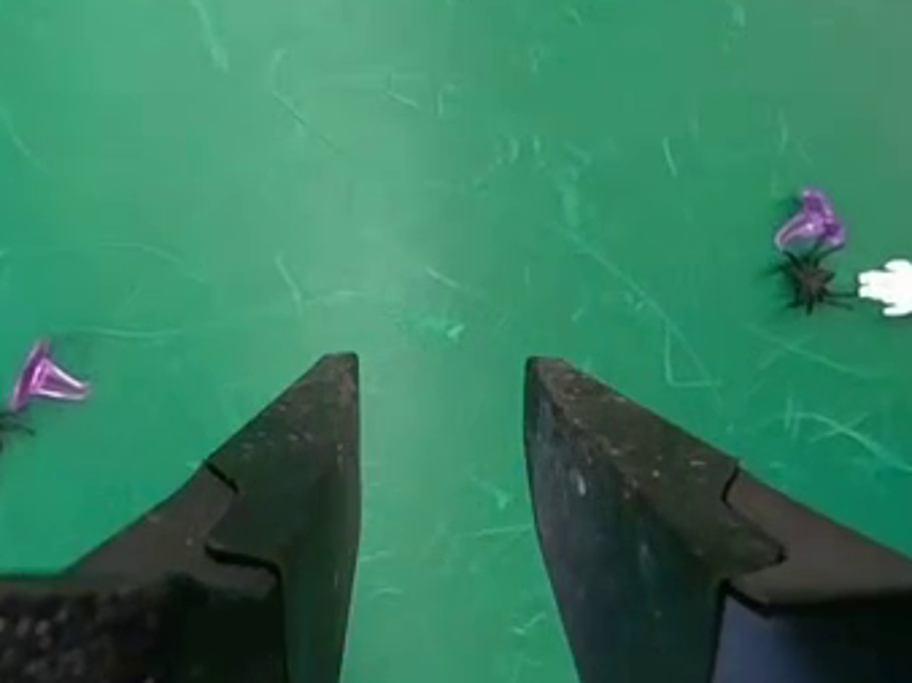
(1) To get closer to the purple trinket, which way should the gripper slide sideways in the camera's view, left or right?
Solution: left
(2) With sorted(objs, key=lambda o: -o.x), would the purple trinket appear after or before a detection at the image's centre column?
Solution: after
